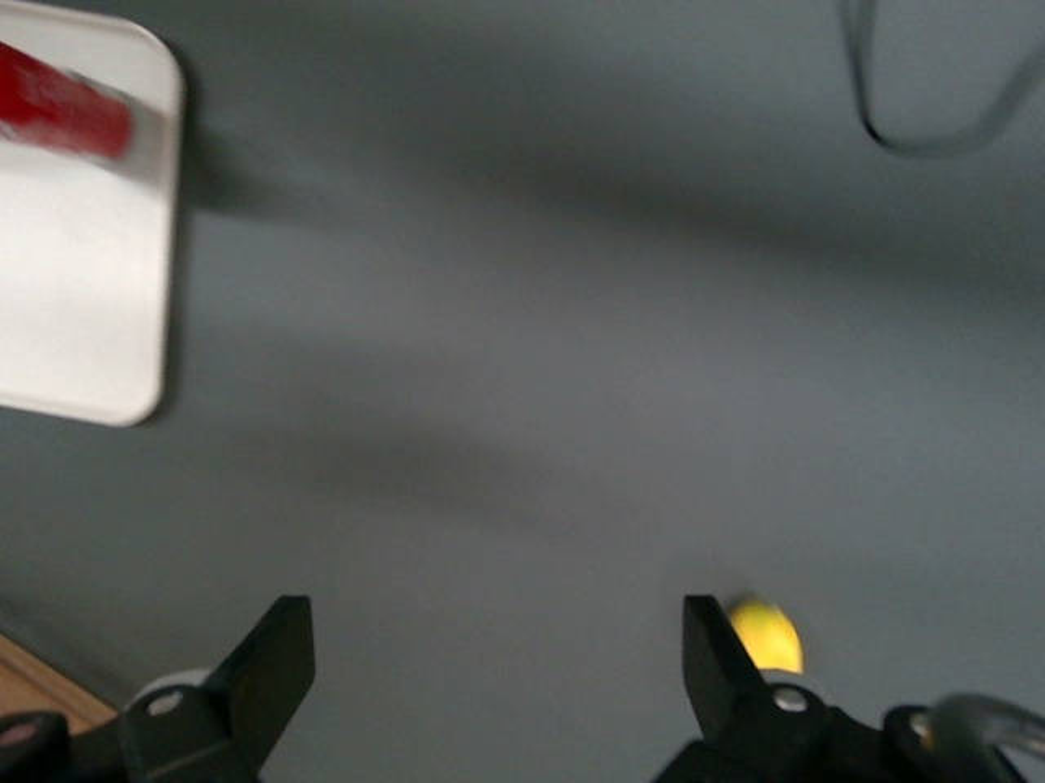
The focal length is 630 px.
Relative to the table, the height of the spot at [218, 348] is 0 cm.
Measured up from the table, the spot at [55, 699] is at 2 cm.
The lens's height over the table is 44 cm.
